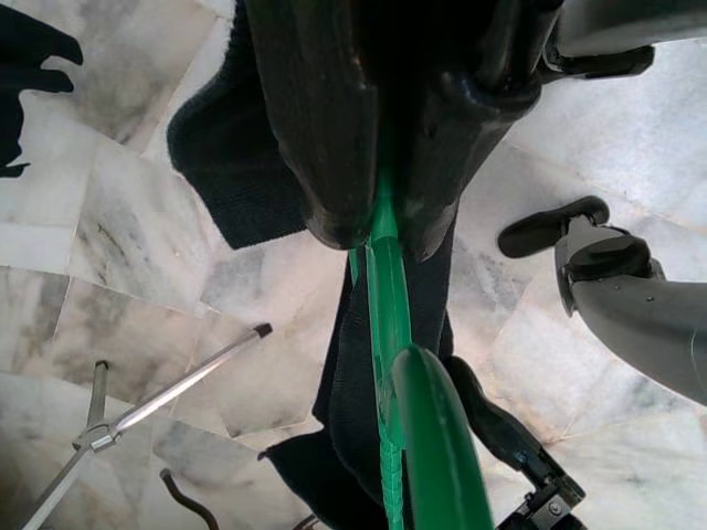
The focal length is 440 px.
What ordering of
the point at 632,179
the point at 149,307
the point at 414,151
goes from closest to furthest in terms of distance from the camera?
the point at 414,151 < the point at 632,179 < the point at 149,307

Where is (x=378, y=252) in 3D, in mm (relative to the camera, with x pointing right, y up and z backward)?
(5, 5, -83)

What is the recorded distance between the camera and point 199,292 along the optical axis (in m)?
0.98

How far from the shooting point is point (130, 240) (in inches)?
37.90

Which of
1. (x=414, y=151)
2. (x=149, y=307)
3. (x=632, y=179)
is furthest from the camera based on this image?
(x=149, y=307)

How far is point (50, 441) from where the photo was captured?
3.941ft

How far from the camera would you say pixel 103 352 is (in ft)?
3.53

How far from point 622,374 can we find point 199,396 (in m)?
0.94

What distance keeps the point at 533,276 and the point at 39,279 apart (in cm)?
111.0

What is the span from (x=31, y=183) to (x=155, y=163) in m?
0.31

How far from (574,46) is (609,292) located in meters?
0.23

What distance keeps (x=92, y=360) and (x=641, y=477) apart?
4.313 ft

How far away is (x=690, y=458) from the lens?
928 mm

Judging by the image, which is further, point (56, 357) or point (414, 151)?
point (56, 357)

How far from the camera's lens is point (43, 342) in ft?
3.59

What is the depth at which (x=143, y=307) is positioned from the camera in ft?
3.32

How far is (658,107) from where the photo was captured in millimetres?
708

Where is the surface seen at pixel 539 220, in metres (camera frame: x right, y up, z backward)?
(0.327, 0.101, -0.772)

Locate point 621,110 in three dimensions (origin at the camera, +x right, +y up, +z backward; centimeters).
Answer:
(44.1, 27.6, -71.7)

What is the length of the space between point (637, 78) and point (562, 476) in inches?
26.11

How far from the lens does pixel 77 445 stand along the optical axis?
78.2 cm

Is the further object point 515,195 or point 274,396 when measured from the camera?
point 274,396

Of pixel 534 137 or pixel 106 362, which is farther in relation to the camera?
pixel 106 362
